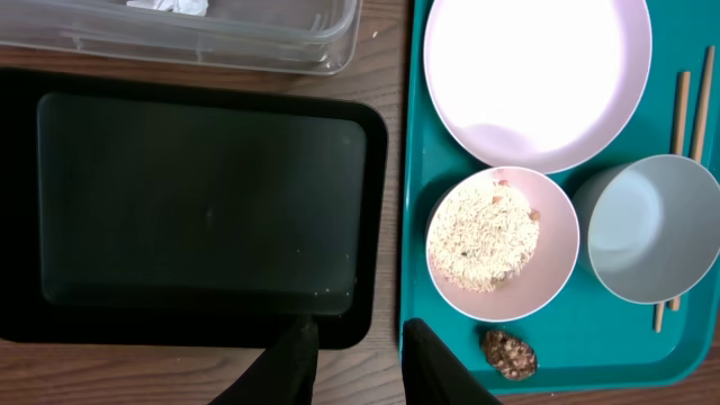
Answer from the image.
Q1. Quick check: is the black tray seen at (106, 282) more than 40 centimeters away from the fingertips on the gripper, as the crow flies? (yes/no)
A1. No

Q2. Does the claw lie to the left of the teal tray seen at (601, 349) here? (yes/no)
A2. Yes

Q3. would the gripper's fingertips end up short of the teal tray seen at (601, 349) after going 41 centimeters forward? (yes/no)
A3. No

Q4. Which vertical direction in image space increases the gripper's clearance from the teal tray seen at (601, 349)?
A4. Up

